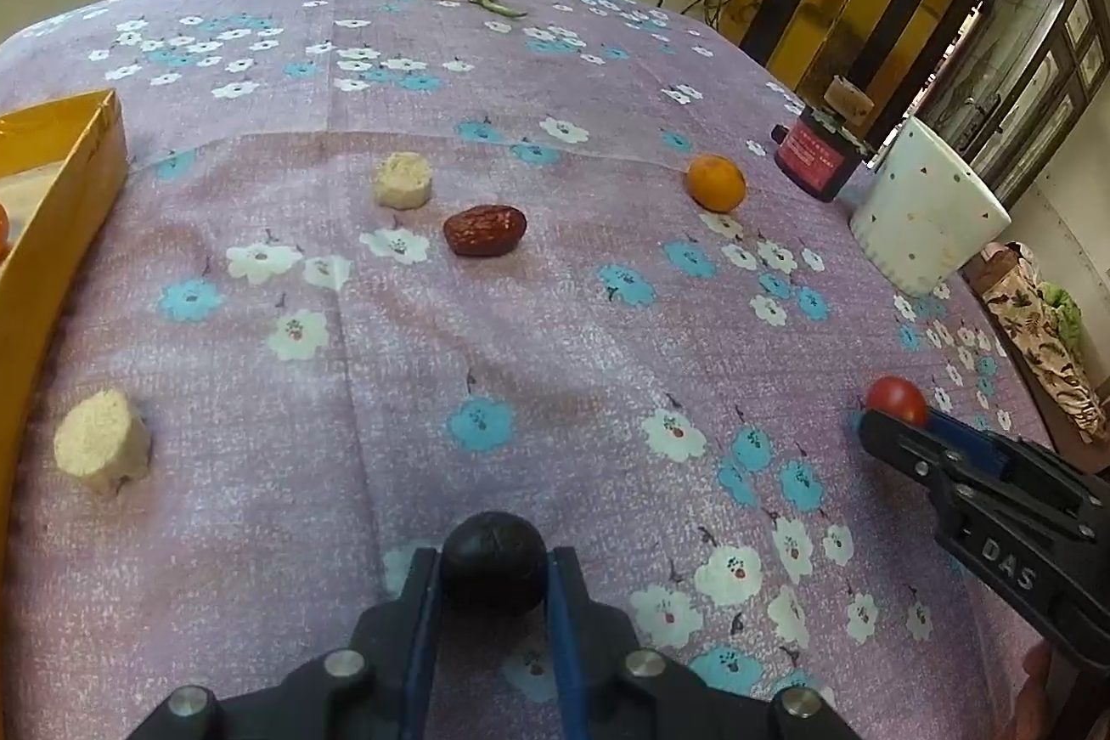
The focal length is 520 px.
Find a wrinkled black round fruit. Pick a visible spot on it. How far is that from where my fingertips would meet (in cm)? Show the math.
Where the fingertips would meet: at (489, 565), depth: about 13.1 cm
Wrinkled black round fruit: at (496, 550), depth: about 11.4 cm
Forward = object depth - fingertip depth = 11.4 - 13.1 = -1.7 cm
Right of the fingertips: about 0.2 cm
Down from the fingertips: about -0.8 cm
Straight-line distance = sqrt(forward^2 + right^2 + down^2) = sqrt((-1.7)^2 + 0.2^2 + (-0.8)^2) = 1.9 cm
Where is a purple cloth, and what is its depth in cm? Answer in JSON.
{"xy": [651, 386], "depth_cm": 16.3}
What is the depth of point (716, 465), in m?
0.15
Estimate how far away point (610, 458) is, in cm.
15.4
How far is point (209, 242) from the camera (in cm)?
16.2
